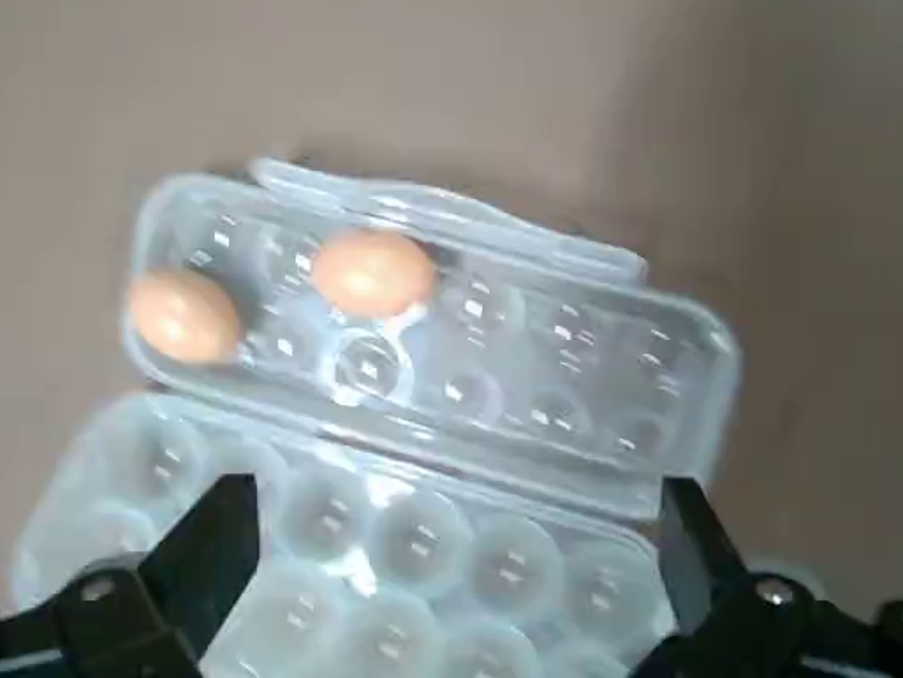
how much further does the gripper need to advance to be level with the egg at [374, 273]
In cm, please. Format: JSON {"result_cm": 16.7}
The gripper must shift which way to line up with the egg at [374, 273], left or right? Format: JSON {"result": "left"}
